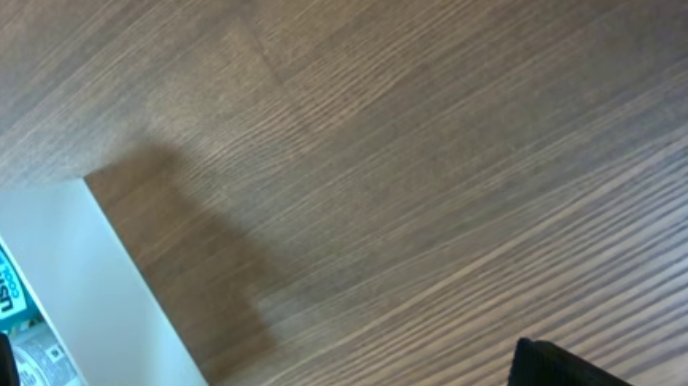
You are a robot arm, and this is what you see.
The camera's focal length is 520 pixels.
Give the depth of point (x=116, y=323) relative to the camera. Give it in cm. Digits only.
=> 32.0
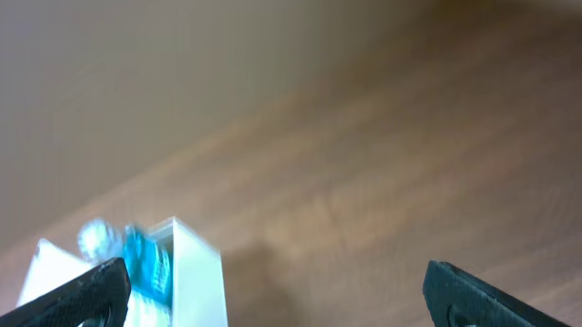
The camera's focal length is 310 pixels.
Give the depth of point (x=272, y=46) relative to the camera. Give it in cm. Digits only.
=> 57.3
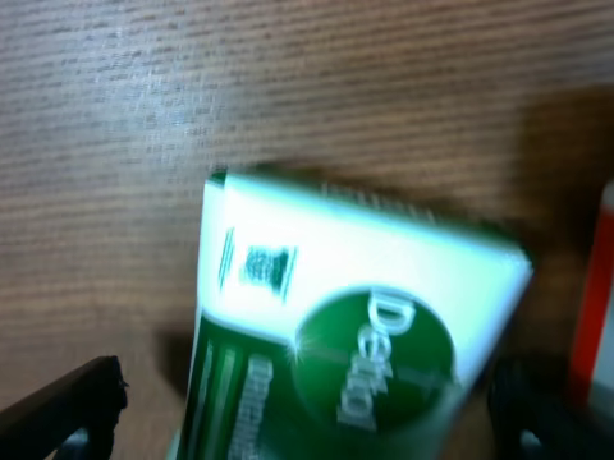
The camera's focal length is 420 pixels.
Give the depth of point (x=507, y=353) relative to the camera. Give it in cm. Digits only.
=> 10.3
